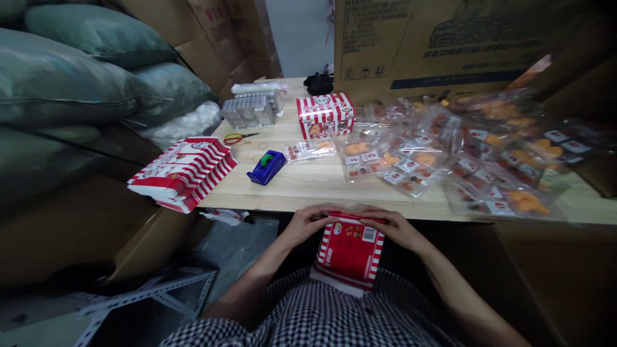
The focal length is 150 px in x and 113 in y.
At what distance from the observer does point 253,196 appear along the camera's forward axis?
0.501 meters

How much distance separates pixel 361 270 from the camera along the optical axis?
0.336 metres

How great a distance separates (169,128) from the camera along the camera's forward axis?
29.49 inches

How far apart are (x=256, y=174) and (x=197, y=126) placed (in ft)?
2.214

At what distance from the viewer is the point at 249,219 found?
3.490ft

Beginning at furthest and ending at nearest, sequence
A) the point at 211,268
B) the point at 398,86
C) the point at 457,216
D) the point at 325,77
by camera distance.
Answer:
the point at 211,268 > the point at 325,77 > the point at 398,86 > the point at 457,216

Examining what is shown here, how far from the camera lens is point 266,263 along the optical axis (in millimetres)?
297

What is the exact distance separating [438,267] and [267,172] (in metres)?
0.487

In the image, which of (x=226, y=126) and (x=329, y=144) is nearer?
(x=329, y=144)

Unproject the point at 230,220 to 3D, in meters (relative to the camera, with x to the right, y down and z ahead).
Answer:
(-0.421, 0.327, 0.779)

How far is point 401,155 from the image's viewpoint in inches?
19.84

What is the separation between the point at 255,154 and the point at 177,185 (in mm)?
292

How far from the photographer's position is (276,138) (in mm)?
670

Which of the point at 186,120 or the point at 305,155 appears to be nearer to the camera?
the point at 305,155

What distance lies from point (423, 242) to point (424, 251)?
1.9 cm

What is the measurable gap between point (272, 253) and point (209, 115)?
3.420 feet

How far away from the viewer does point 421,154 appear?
0.486 meters

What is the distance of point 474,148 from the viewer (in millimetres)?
426

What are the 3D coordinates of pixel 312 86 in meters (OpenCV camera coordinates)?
(0.003, -0.618, 0.821)

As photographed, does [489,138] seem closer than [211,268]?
Yes

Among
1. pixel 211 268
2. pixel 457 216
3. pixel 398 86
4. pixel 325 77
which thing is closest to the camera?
pixel 457 216

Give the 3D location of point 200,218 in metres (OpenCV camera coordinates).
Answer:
(-0.749, 0.415, 1.019)

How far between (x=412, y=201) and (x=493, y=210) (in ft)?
0.595
